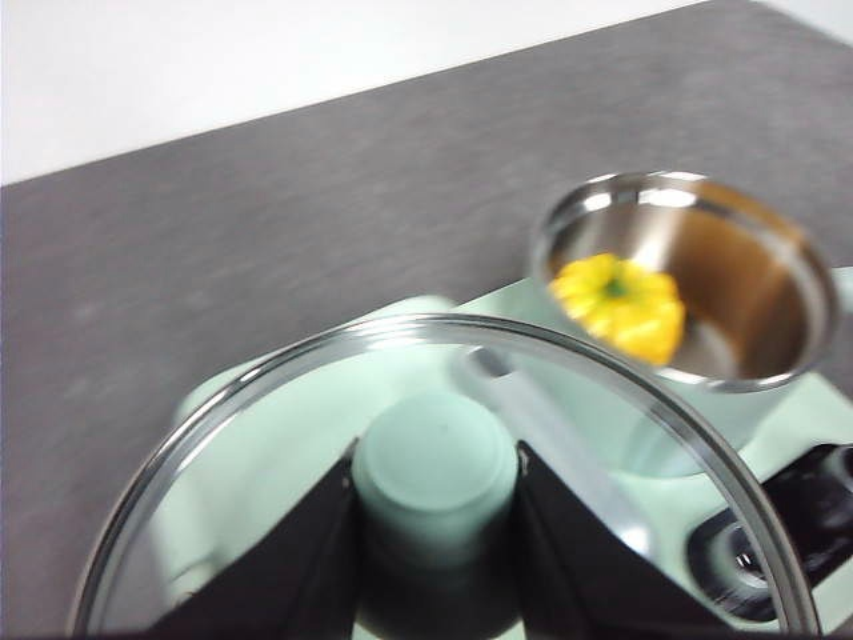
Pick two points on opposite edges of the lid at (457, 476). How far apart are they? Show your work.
Actual span ≈ 14.9 cm
Edge pixels: (137, 476), (751, 476)
Apparent span = 751 - 137 = 614 px
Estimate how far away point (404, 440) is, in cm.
10.6
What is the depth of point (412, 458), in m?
0.10
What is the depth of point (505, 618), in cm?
10.6
